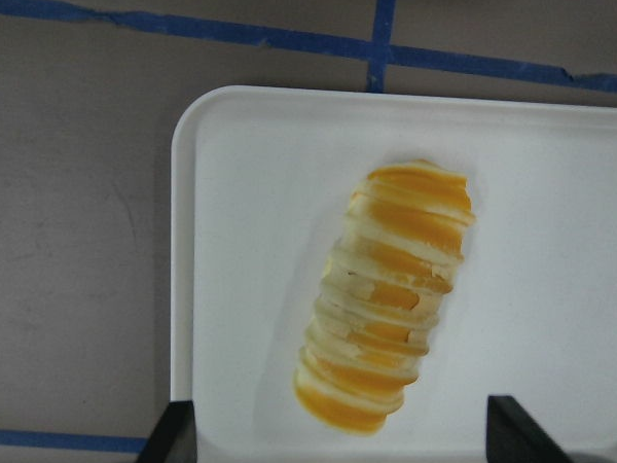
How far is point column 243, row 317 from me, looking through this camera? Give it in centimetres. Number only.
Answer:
27.3
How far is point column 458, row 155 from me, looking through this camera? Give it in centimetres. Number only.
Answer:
26.7
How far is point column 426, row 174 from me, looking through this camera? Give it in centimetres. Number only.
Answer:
23.9
